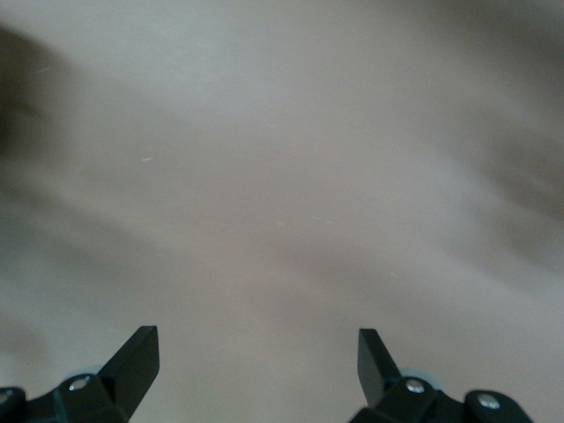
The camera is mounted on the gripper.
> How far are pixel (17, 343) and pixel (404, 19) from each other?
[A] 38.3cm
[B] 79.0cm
B
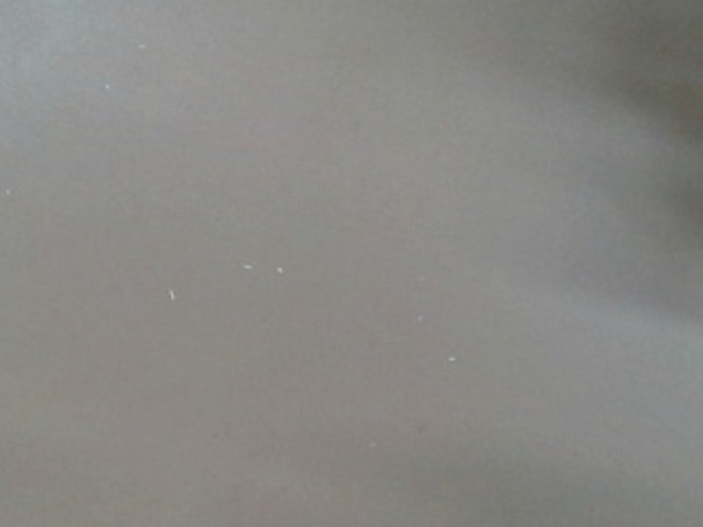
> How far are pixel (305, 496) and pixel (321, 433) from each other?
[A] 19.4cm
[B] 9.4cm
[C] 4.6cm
C
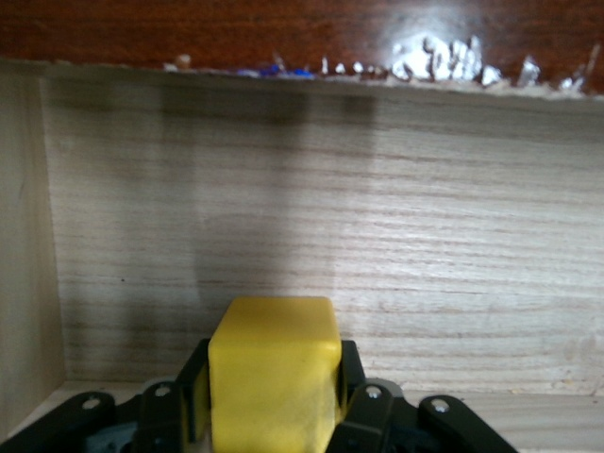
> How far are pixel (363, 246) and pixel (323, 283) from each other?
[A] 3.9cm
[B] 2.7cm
B
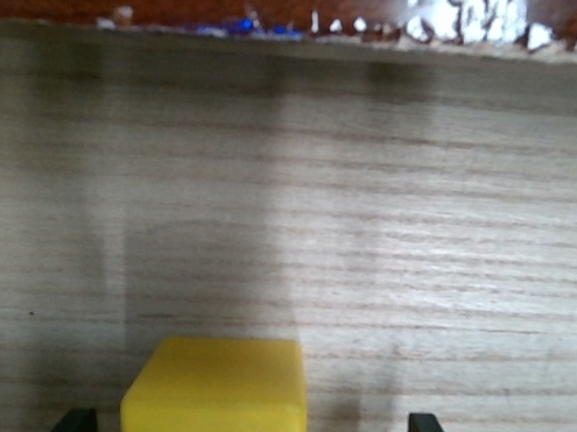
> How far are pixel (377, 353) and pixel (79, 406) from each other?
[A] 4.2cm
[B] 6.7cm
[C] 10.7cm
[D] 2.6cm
C
